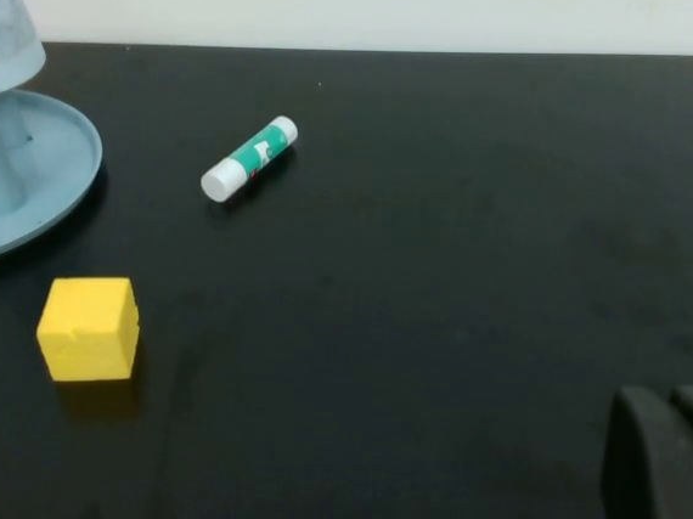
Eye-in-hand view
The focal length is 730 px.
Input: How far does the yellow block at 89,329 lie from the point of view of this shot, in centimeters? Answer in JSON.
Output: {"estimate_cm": 30.0}
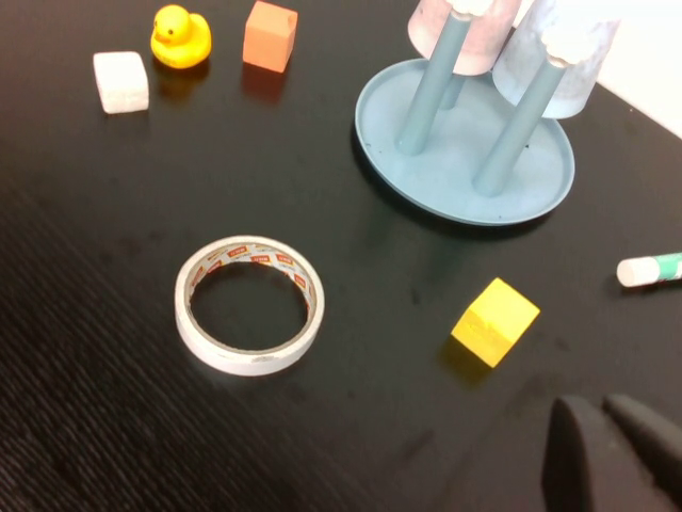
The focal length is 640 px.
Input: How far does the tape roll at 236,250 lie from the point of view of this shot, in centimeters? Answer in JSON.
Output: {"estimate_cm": 37.4}
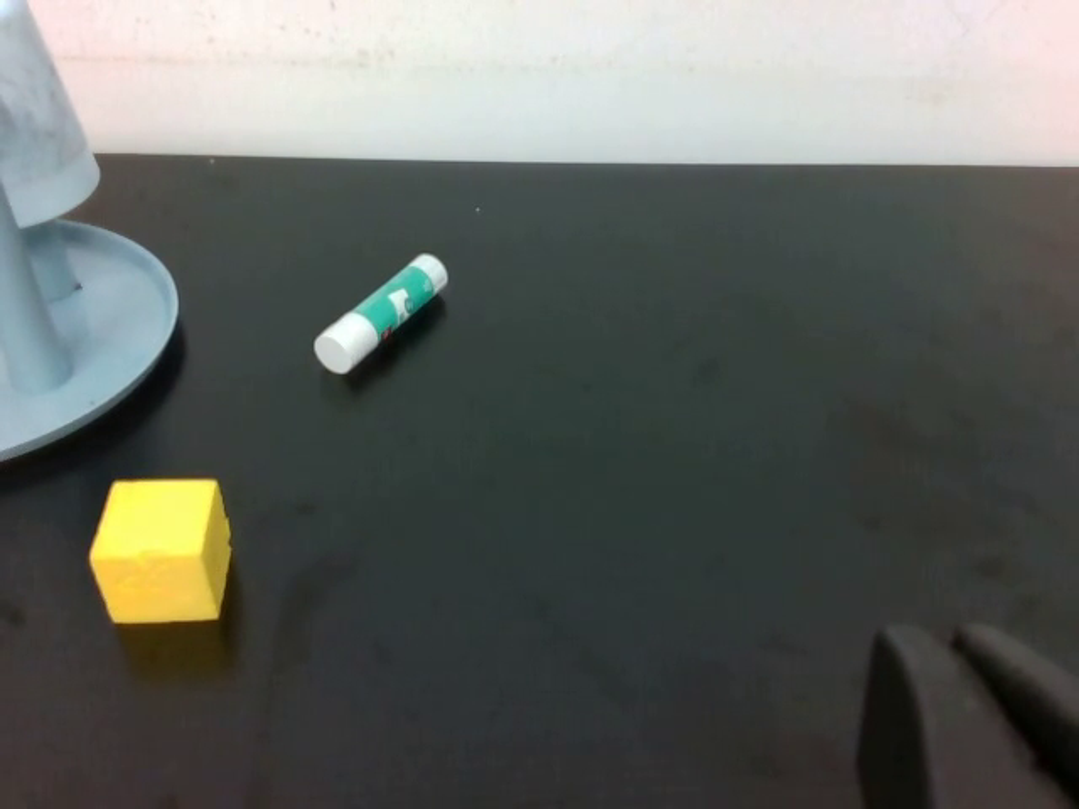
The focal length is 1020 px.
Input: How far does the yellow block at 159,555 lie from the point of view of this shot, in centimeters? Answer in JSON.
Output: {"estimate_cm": 30.0}
